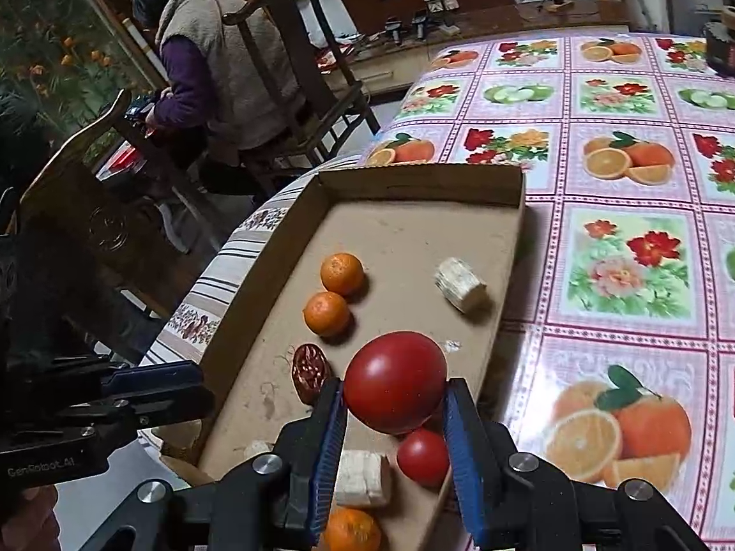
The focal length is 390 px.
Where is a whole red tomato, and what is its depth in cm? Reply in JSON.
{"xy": [393, 385], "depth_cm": 10.7}
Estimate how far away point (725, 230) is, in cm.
22.0
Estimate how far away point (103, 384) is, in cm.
17.0
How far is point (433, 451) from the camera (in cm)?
20.2
